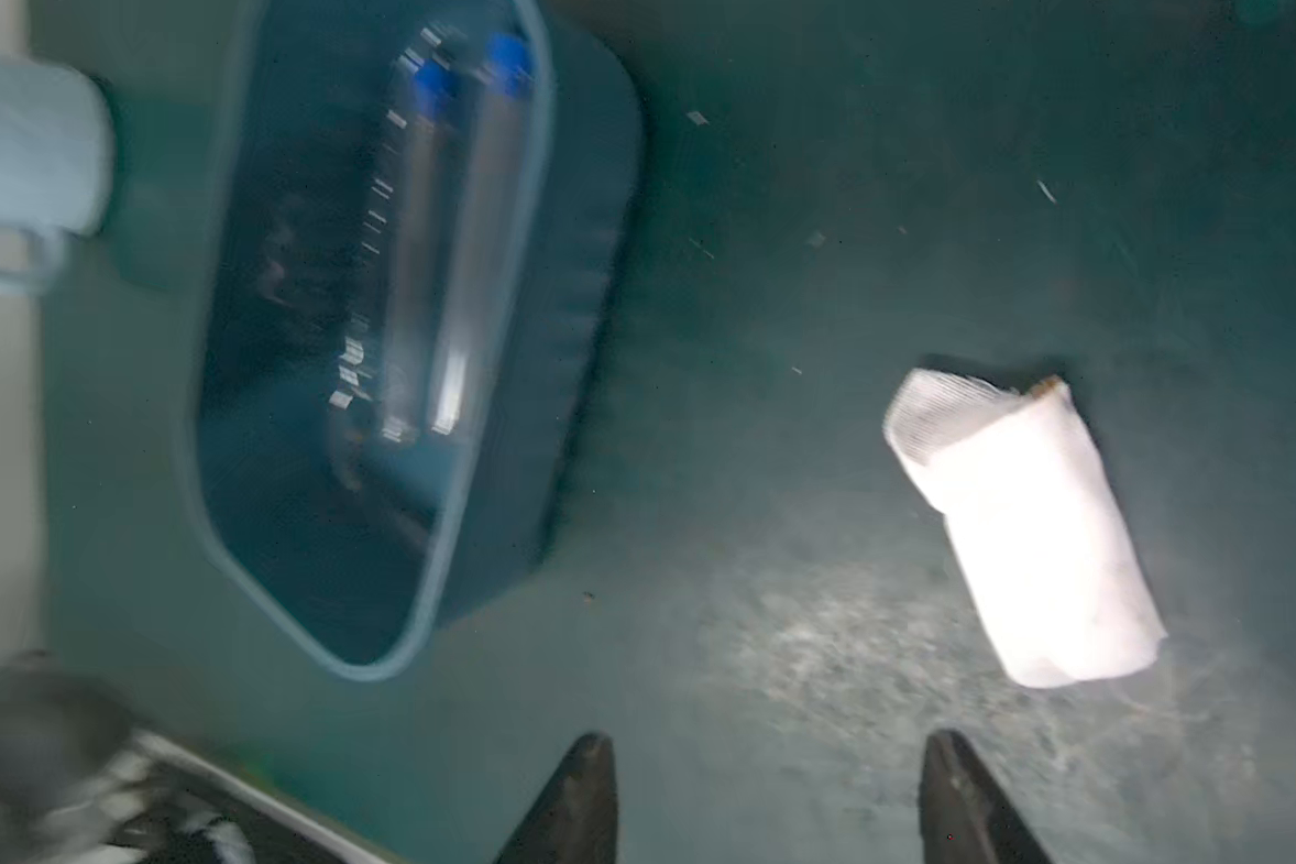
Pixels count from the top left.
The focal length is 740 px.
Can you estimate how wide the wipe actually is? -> 0.048 meters or so.
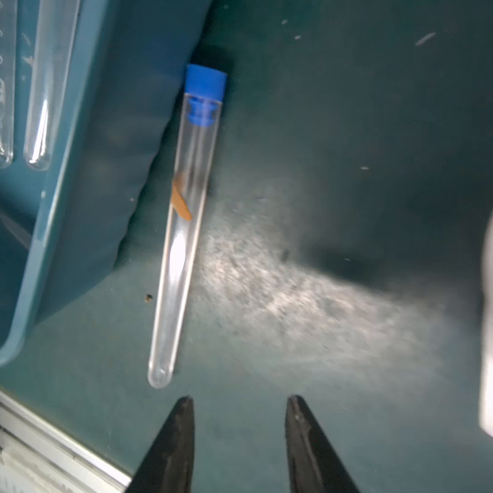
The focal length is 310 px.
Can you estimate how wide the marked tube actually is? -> 0.017 meters or so.
